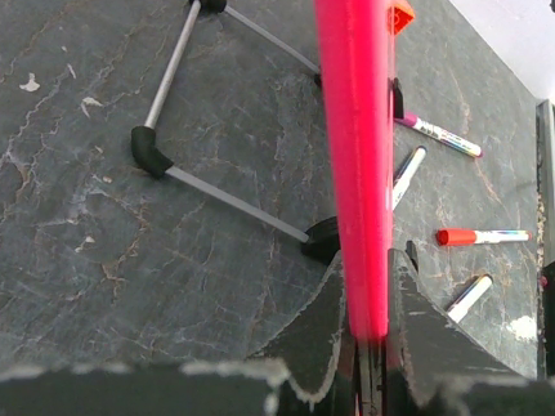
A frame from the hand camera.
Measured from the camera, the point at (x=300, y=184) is 33.2 cm away.
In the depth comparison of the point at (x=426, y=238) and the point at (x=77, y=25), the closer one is the point at (x=77, y=25).
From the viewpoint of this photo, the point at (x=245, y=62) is 36.0 cm away.
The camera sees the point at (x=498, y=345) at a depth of 37.3 cm.
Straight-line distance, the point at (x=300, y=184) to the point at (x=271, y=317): 9.2 cm.
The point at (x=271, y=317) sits 27.0 cm from the camera.
